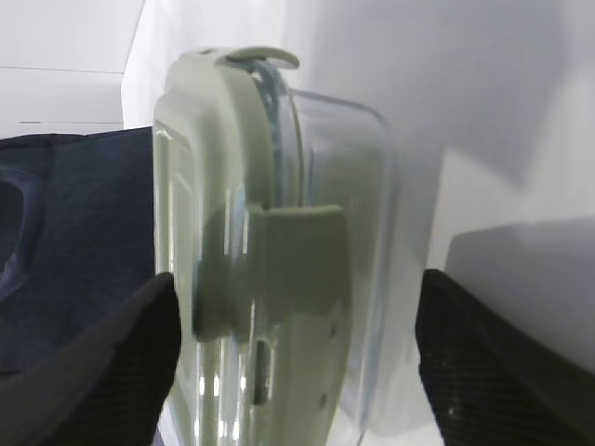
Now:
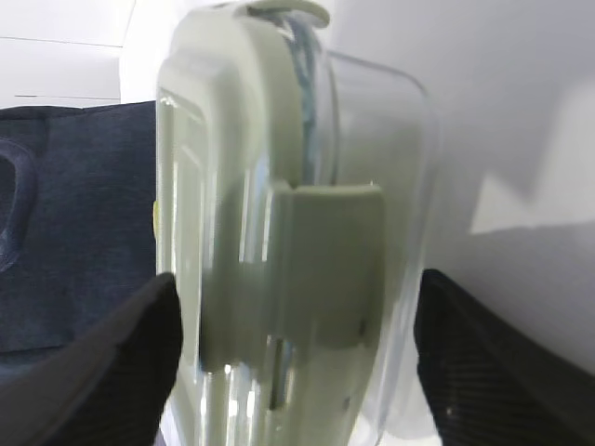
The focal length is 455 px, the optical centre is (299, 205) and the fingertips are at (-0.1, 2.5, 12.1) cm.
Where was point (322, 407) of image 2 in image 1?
[302, 403]
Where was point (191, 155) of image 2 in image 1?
[183, 181]
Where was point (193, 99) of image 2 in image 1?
[183, 134]
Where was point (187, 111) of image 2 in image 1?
[179, 143]
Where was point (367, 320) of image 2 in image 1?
[338, 322]
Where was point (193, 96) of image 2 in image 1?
[183, 130]
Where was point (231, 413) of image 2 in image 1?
[221, 406]
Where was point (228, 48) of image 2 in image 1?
[209, 92]
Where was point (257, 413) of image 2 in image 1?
[243, 407]
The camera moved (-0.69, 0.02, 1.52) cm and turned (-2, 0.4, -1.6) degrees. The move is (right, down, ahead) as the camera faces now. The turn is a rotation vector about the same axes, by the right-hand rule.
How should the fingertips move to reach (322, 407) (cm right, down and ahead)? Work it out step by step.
In image 1: (302, 403)
Lens distortion: small
With the camera's turn undone = (302, 403) rotated by (2, -0.4, 1.6) degrees = (294, 384)
Shift in x = 294 - 322 = -28 px
Pixels from centre = 294 - 299 = -5 px
Depth = (focal length × move right - pixels from centre × move ahead) / shift = (455 × (-0.69) - (-5) × 1.52) / (-28) = (-313.95 - (-7.6)) / (-28) = -306.35 / (-28) = 10.9 cm
Right of the camera = (x - centre x) × depth / focal length = (322 - 299) × 10.9 / 455 = 0.6 cm
Down from the camera = (y - centre y) × depth / focal length = (407 - 205) × 10.9 / 455 = 4.8 cm
Offset = (right, down, depth) - fingertips = (0.6, 4.8, 10.9) - (-0.1, 2.5, 12.1) = (0.7, 2.3, -1.2) cm
Between the fingers? maybe
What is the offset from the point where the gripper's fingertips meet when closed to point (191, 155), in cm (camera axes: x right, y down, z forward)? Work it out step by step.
In image 1: (183, 181)
Lens distortion: small, but the shift is too small to rely on once the turn is undone
Depth by eye ≈ 13.4 cm
Right of the camera = (x - centre x) × depth / focal length = (191 - 299) × 13.4 / 455 = -3.2 cm
Down from the camera = (y - centre y) × depth / focal length = (155 - 205) × 13.4 / 455 = -1.5 cm
Offset = (right, down, depth) - fingertips = (-3.2, -1.5, 13.4) - (-0.1, 2.5, 12.1) = (-3.1, -4.0, 1.3) cm
Between the fingers? no
